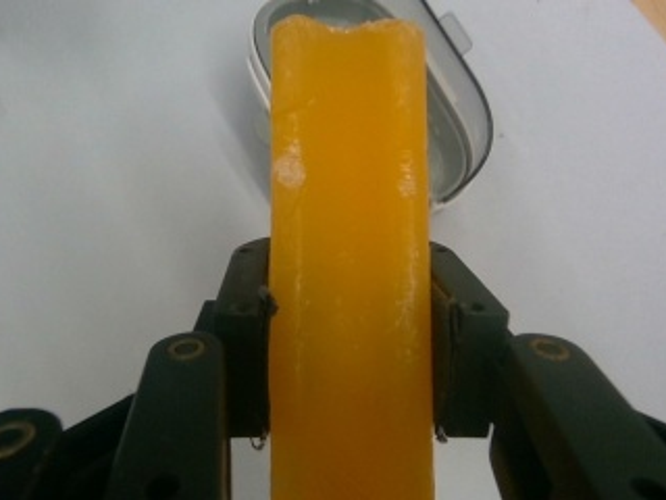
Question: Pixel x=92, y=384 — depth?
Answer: 207 millimetres

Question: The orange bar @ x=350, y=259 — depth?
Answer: 83 millimetres

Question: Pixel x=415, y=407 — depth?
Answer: 82 millimetres

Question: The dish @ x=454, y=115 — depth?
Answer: 209 millimetres

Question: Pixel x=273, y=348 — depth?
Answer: 82 millimetres

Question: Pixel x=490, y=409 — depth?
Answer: 80 millimetres

